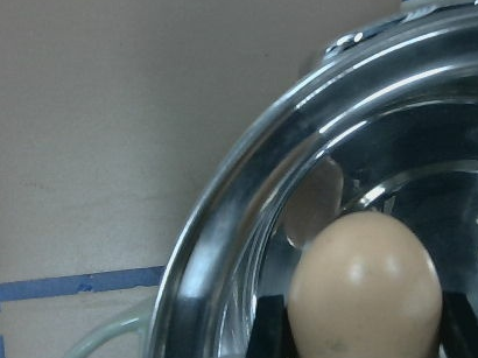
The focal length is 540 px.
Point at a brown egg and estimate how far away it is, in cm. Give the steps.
Position in the image: (366, 296)
Edges: (288, 312), (440, 312)
Apparent size = 440 − 288 = 152 px
Actual size ≈ 4.1 cm
Distance = focal length × actual size ÷ apparent size = 540 × 4.1 ÷ 152 = 14.6 cm
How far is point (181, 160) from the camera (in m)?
0.277
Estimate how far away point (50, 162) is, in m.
0.276
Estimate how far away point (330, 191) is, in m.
0.229
